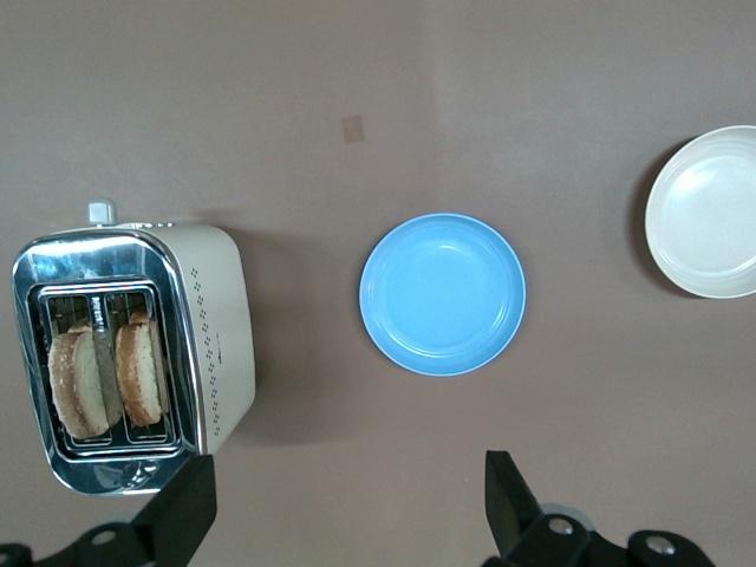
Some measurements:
is the blue plate at pixel (443, 292) over 140 millimeters wide
Yes or no?
Answer: Yes
Determine the distance from the blue plate at pixel (443, 292) to the beige plate at pixel (708, 212). Report lengths in mm. Digits only.
Answer: 325
From this vantage point, how far off is the beige plate at pixel (708, 212)? Report lengths in mm. Digits only.
Answer: 535
How far does the camera sit from the blue plate at pixel (443, 292)? Report lengths in mm. Digits only.
Answer: 566
